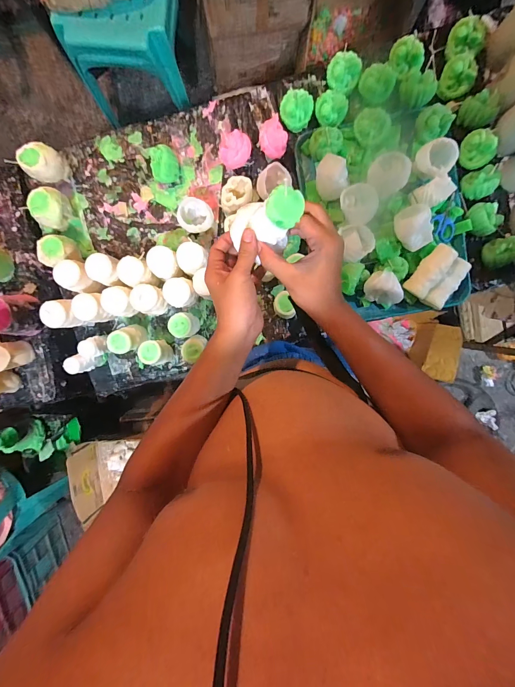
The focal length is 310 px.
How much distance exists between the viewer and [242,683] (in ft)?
0.512

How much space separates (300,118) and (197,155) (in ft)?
0.790

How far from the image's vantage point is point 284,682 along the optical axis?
0.154 meters

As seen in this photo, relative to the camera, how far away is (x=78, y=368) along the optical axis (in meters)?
0.672

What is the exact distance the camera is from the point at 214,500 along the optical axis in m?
0.243

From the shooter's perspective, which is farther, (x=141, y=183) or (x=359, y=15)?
(x=359, y=15)

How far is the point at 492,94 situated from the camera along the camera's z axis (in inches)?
24.31

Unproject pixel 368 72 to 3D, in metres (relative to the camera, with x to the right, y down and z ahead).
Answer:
(0.228, -0.560, 0.640)

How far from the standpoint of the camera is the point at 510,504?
0.305 m

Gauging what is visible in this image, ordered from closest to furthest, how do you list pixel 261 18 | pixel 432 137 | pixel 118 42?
1. pixel 432 137
2. pixel 118 42
3. pixel 261 18

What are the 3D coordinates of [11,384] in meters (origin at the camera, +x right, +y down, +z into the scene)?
(-0.590, 0.098, 0.744)

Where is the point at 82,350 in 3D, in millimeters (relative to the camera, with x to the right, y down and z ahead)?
(-377, 16, 666)

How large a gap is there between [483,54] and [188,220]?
2.369ft

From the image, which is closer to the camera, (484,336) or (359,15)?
(484,336)

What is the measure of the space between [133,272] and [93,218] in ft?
0.708

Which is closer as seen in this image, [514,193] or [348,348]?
[348,348]

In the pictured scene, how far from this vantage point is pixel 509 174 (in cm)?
67.8

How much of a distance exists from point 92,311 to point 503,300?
3.938 feet

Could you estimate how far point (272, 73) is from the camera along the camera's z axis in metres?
1.240

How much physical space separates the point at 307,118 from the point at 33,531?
1.764 m

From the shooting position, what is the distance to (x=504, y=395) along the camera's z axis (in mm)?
1417

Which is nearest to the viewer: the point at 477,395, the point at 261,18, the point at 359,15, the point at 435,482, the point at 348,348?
the point at 435,482

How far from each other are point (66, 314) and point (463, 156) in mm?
908
